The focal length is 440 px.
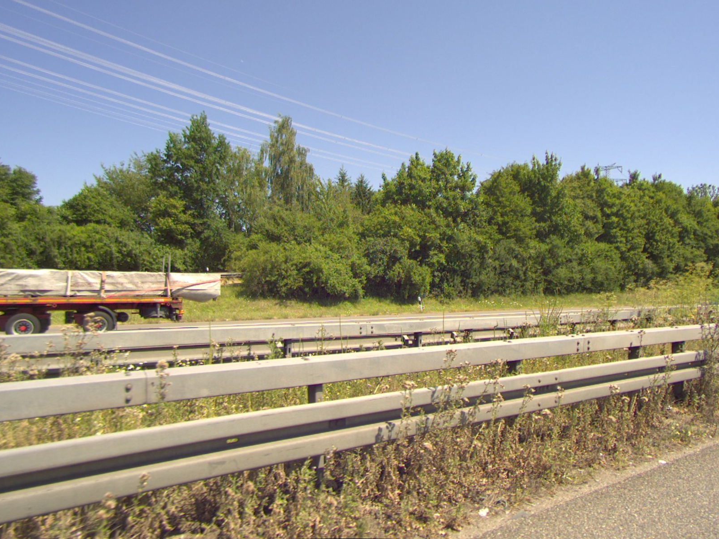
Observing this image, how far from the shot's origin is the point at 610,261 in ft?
153

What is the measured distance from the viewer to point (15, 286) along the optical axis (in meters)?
12.4

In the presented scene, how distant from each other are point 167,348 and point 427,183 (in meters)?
35.8

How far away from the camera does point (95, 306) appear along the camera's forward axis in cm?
1376

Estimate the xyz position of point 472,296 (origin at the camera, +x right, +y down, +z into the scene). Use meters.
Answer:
(9.20, 2.09, 36.05)

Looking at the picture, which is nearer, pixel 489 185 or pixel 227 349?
pixel 227 349

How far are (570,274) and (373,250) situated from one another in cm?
2214

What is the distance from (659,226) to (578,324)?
55.5 metres

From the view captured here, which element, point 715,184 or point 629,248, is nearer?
point 629,248

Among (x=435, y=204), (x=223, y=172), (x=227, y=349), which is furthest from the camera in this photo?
(x=223, y=172)

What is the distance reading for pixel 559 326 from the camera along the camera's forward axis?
24.5 feet

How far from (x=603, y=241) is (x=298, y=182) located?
111 ft

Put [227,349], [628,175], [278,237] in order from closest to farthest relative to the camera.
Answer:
[227,349] → [278,237] → [628,175]

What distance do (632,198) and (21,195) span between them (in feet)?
214

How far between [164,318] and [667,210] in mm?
63447

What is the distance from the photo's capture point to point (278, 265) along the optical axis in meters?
27.7

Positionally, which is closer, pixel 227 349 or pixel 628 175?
pixel 227 349

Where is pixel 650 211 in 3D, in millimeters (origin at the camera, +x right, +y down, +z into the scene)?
(35035, -6713, 53929)

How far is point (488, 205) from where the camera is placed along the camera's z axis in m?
39.8

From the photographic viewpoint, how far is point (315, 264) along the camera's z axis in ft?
92.9

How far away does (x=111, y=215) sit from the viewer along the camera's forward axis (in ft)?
135

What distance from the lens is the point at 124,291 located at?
45.2ft

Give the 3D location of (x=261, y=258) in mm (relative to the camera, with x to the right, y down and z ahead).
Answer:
(-6054, -688, 27191)
